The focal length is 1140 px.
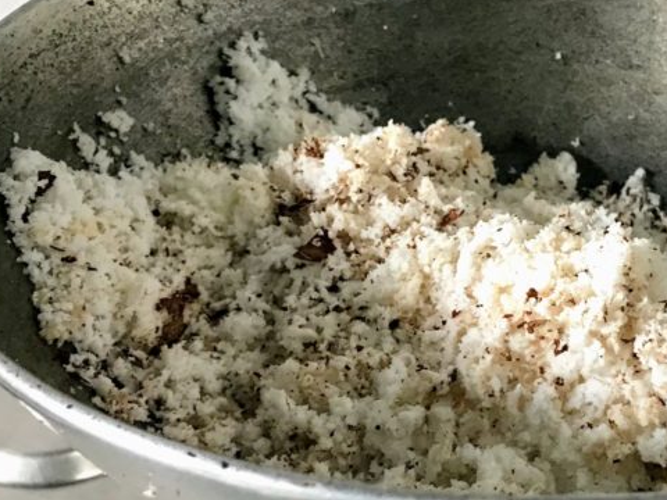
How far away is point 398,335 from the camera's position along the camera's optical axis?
562 millimetres

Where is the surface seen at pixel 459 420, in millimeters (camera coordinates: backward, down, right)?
(-519, 78, 58)

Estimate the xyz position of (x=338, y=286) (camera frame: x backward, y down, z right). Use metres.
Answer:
(-0.59, 0.02, 0.00)

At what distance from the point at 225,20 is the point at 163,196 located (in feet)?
0.33

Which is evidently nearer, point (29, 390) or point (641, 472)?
point (29, 390)

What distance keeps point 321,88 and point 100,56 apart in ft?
0.42

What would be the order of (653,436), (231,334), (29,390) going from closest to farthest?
1. (29,390)
2. (653,436)
3. (231,334)

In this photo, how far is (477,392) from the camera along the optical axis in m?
0.52

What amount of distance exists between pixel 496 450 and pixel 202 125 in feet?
0.84

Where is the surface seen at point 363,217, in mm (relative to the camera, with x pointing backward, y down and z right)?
(-600, -17, 16)

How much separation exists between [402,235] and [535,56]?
0.49 ft

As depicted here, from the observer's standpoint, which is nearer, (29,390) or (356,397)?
(29,390)

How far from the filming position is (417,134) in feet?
2.11

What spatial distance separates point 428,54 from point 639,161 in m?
0.14

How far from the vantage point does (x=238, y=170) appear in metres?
0.63

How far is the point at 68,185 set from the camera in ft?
1.80

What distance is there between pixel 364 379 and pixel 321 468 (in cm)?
6

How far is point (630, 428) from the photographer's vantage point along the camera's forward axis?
0.49 meters

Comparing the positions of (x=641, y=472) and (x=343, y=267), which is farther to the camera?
(x=343, y=267)

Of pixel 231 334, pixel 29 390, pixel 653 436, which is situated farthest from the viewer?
pixel 231 334

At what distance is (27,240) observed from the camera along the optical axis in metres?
0.53

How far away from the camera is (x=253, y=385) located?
548 millimetres

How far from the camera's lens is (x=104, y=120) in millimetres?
586
